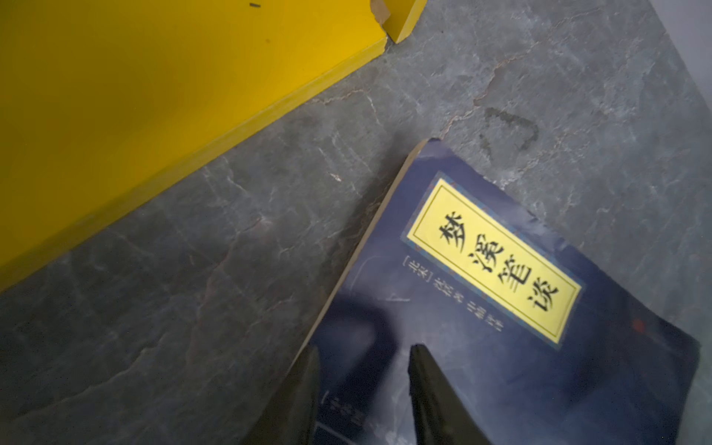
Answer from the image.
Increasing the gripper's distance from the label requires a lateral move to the left.
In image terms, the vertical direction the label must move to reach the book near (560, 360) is down.
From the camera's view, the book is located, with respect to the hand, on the right.
